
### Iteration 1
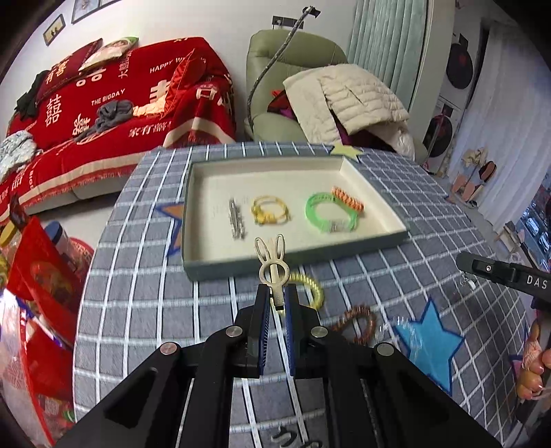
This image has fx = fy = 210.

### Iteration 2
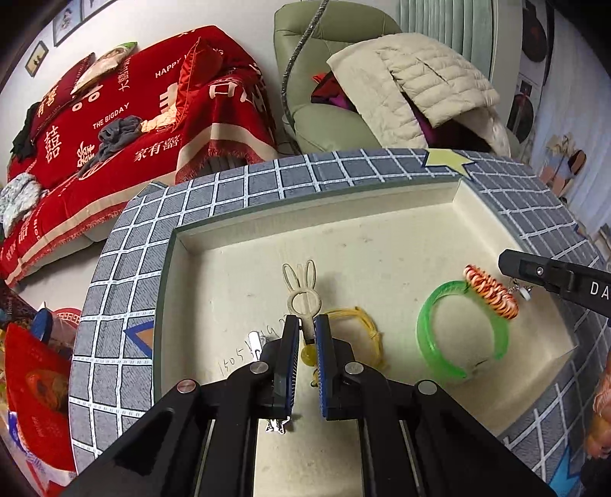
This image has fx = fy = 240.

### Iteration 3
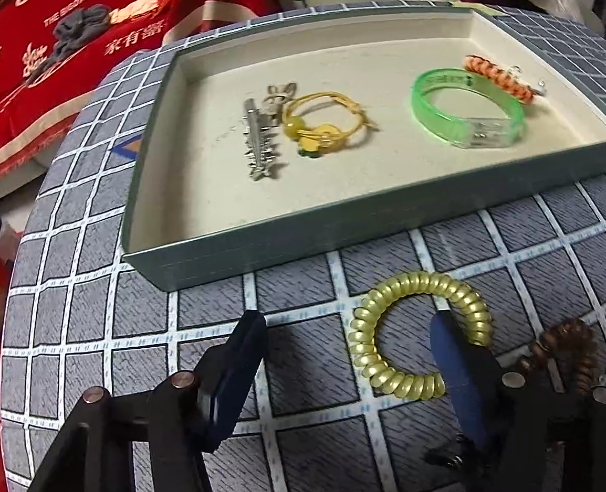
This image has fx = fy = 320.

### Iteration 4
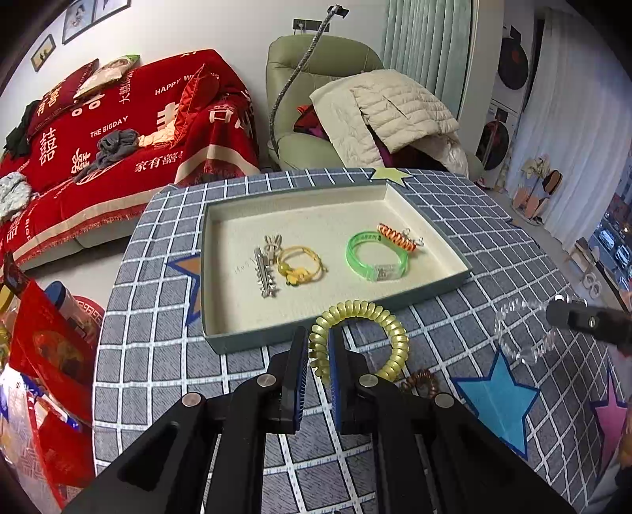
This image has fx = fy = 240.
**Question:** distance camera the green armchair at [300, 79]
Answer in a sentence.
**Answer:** The green armchair at [300, 79] lies at roughly 0.952 m from the camera.

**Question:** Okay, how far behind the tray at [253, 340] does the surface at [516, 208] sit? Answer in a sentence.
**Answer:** Relative to the tray at [253, 340], the surface at [516, 208] is further back by 1.525 m.

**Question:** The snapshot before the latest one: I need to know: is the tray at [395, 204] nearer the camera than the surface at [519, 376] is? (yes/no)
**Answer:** No

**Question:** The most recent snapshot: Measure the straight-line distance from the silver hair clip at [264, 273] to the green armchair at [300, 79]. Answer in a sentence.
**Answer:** In the real scene, the silver hair clip at [264, 273] and the green armchair at [300, 79] are separated by 1.190 m, point to point.

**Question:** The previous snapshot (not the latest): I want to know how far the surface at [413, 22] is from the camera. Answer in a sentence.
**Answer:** The z-distance from the camera to the surface at [413, 22] is 0.238 m.

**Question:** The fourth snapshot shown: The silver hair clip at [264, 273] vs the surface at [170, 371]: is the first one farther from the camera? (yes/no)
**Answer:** Yes

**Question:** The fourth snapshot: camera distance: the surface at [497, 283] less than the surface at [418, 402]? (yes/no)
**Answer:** No

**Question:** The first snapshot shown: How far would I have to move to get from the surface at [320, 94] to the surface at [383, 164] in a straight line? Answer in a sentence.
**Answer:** Measured in 3D, the distance from the surface at [320, 94] to the surface at [383, 164] is 0.400 m.

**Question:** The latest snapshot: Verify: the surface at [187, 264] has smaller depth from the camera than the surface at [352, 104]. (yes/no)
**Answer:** Yes

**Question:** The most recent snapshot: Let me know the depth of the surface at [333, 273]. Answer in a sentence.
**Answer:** The estimated depth of the surface at [333, 273] from the camera is 0.272 m.

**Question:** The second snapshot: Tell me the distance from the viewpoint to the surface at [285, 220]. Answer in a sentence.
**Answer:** The camera is separated from the surface at [285, 220] by 0.197 m.

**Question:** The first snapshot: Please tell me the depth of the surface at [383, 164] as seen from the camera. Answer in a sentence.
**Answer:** The surface at [383, 164] has a depth from the camera of 0.476 m.

